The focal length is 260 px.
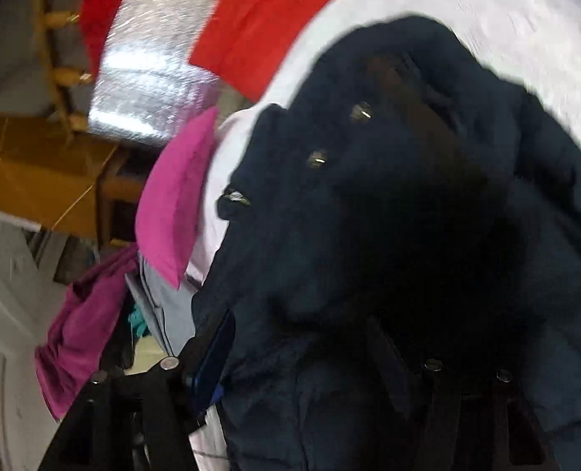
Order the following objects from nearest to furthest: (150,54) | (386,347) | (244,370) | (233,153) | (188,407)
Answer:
(188,407) < (386,347) < (244,370) < (233,153) < (150,54)

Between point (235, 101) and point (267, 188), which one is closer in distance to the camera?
point (267, 188)

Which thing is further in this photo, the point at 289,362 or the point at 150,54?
the point at 150,54

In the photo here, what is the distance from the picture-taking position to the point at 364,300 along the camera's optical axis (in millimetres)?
153

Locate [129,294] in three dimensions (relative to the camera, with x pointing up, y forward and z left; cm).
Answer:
(-19.0, 72.4, 53.9)

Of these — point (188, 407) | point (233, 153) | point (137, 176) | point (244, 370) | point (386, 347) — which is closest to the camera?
point (188, 407)

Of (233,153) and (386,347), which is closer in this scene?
(386,347)

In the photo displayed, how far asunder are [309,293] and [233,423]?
8.35 inches

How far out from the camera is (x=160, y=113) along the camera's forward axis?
31.64 inches

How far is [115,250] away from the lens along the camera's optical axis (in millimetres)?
986

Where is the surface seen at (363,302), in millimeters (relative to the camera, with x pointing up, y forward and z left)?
(-42, 153, -46)

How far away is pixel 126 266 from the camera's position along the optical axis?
2.596ft

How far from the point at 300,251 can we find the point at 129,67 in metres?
0.925

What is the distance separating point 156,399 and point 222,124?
62.1 cm

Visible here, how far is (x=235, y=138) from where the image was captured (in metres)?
0.516

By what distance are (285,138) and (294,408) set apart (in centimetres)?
26.4

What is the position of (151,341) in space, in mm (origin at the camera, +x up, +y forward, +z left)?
(-342, 701, 459)

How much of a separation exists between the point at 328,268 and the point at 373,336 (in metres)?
0.079

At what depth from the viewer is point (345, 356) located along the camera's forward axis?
149 millimetres

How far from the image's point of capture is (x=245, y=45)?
0.539m

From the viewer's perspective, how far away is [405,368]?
72 millimetres

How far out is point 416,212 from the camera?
12.7cm

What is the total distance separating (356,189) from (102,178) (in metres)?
0.969
